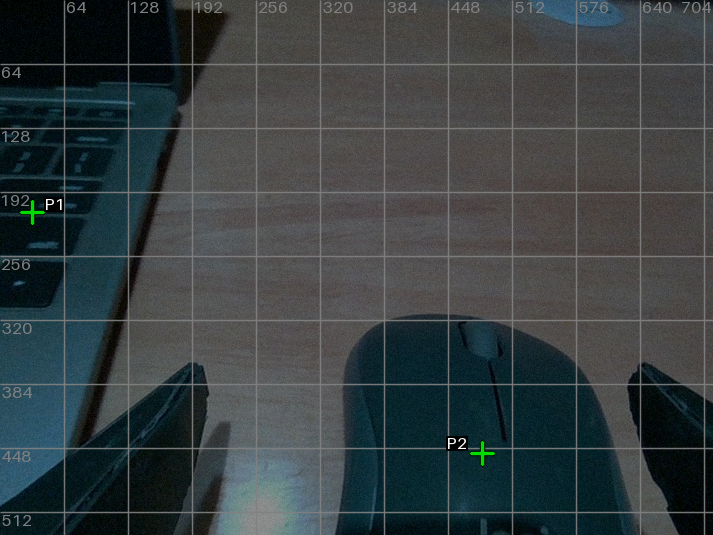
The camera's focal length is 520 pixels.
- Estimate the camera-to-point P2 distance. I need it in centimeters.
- The depth is 9.1 centimeters.
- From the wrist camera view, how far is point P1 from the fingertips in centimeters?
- The gap is 13.1 centimeters.
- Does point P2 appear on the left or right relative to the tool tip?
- Easy: right.
